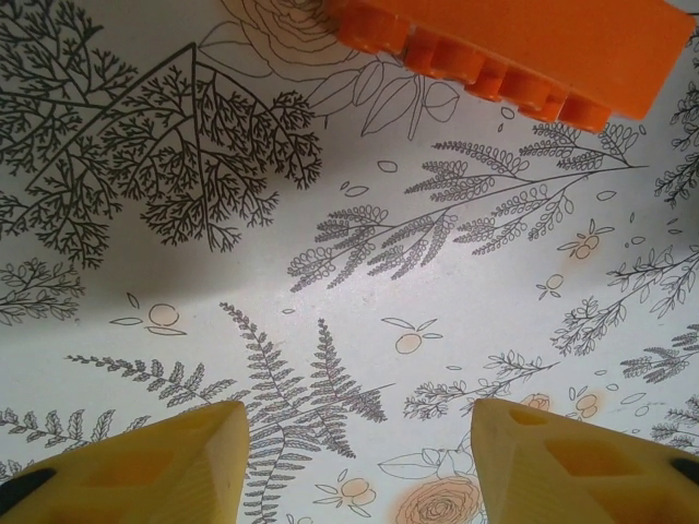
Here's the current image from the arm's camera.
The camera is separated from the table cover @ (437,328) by 13.7 centimeters.
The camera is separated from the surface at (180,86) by 9.3 centimeters.
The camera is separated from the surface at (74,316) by 11.0 centimeters.
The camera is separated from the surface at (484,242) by 12.7 centimeters.
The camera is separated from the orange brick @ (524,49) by 7.5 centimeters.
